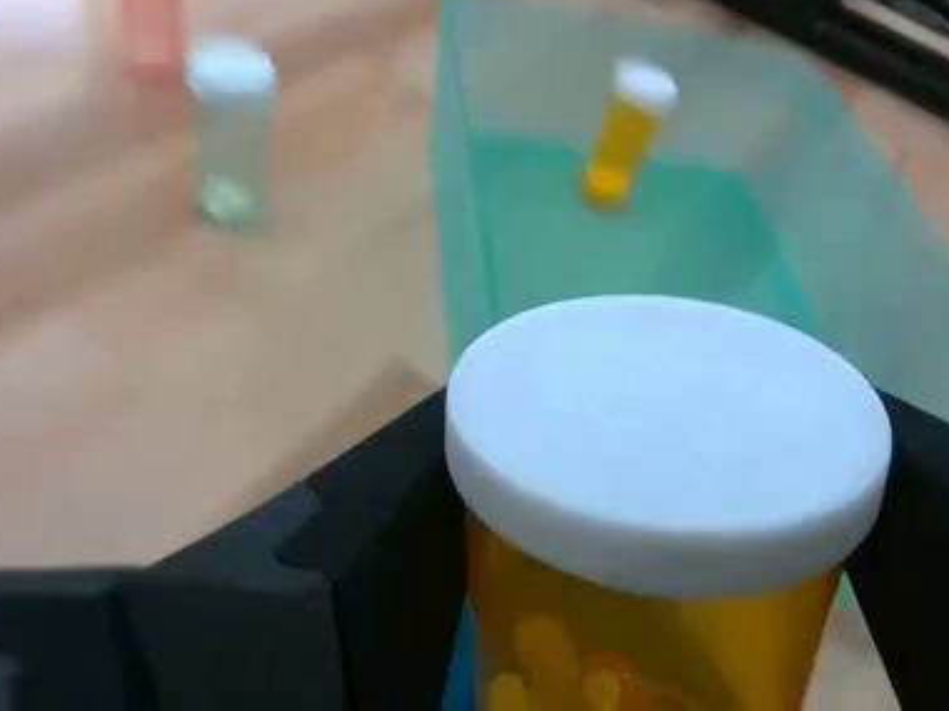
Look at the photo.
the round white cap near 670,432 width, estimated (inches) ... 1.7
the round white cap near 670,432 distance from lens (inches) ... 3.0
